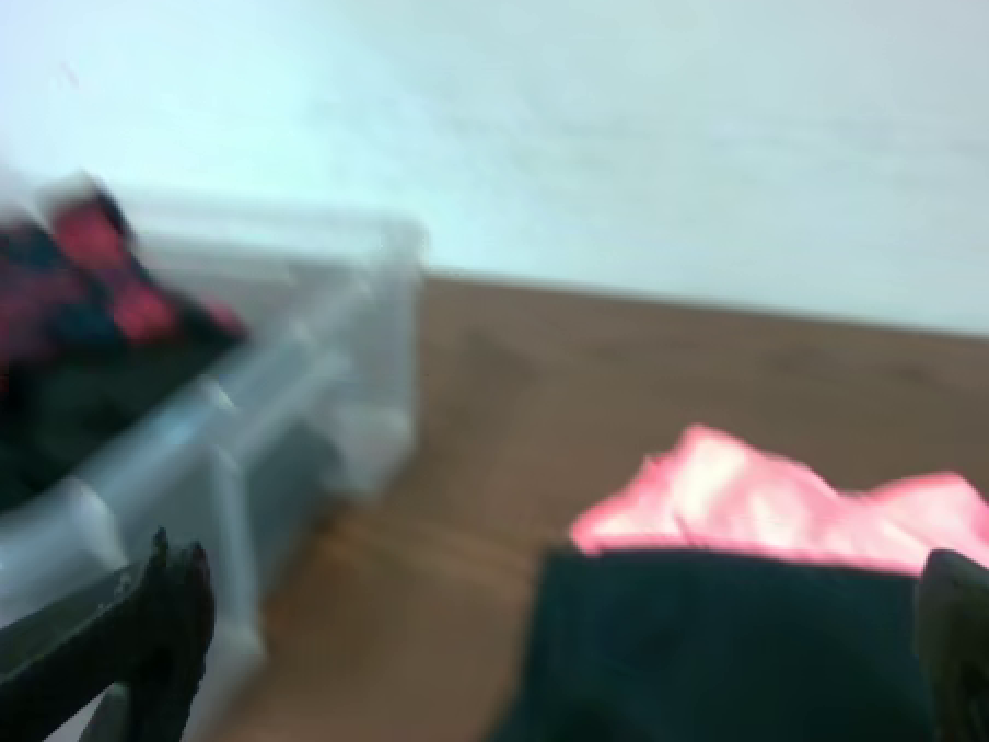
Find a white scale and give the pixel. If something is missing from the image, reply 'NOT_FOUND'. NOT_FOUND
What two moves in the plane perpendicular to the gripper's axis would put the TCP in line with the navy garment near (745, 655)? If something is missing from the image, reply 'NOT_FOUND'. Right 2.5 inches, down 5.2 inches.
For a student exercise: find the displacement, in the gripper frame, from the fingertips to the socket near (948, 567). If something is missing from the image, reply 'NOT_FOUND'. NOT_FOUND
